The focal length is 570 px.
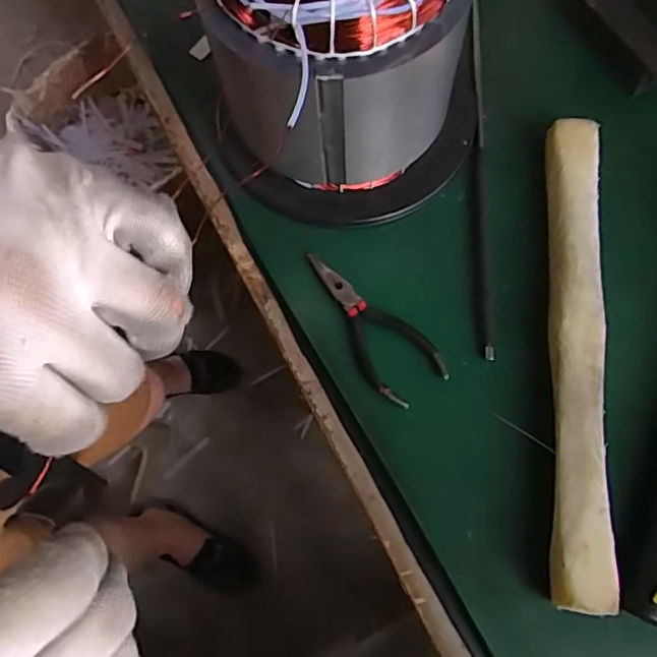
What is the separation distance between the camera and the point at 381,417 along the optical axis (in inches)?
14.83

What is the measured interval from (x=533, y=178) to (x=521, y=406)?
18.6 centimetres

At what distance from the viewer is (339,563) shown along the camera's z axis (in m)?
1.066

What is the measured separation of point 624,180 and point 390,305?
217mm

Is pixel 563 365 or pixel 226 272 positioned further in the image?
pixel 226 272

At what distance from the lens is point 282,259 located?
1.376 feet

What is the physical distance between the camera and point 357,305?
0.397m

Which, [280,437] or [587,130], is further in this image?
[280,437]

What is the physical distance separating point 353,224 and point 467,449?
0.180m

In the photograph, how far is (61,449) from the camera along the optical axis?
175mm

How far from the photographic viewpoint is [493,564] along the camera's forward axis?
0.347 meters

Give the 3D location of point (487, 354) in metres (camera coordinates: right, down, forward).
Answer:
(0.106, 0.017, 0.382)

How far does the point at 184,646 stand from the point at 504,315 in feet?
3.039

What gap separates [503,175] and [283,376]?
2.703ft

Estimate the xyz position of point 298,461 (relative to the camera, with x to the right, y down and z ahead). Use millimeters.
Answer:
(-61, 268, 1153)

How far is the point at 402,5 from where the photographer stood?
0.913ft

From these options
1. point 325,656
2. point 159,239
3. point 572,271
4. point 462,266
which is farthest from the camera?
point 325,656

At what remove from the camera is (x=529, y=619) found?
333 mm

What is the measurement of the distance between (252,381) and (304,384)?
0.830m

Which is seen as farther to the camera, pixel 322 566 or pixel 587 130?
pixel 322 566

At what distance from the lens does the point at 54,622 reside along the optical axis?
14.9 centimetres

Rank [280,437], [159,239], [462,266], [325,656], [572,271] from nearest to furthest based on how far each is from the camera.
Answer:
[159,239], [572,271], [462,266], [325,656], [280,437]

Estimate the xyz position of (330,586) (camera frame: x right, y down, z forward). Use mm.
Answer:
(3, 476, 1054)
